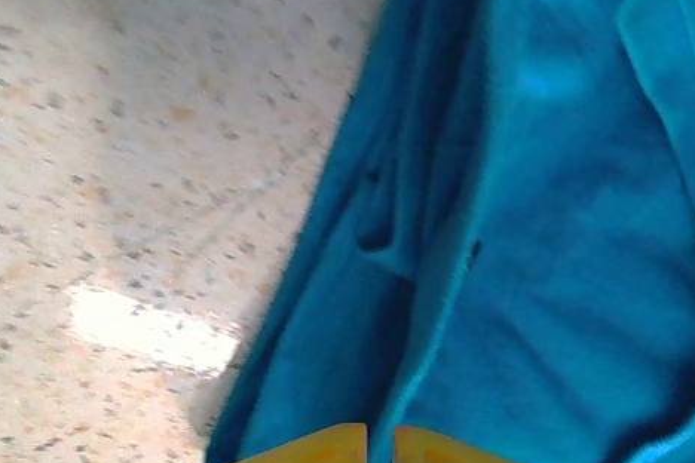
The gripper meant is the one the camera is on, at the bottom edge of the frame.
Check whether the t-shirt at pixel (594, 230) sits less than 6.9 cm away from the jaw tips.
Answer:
no
